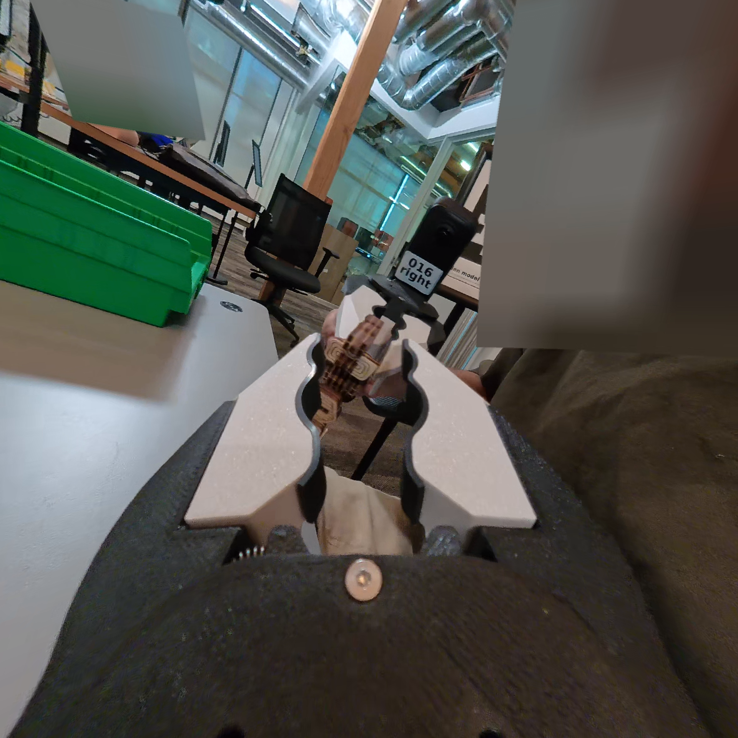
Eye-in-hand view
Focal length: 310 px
deeper object, the grey table at (80, 439) vs the spot at (481, 37): the spot at (481, 37)
distance from camera to the spot at (716, 696): 13.4 centimeters
the spot at (223, 445) distance from lens: 7.9 centimeters
closest between the model at (347, 367) and the spot at (275, 442): the spot at (275, 442)
the spot at (461, 305) depth value: 71.5 centimeters
nearest pick (the spot at (703, 579), the spot at (406, 105)): the spot at (703, 579)
estimated 3D distance, the model at (347, 367) to the grey table at (80, 439): 17.4 centimeters
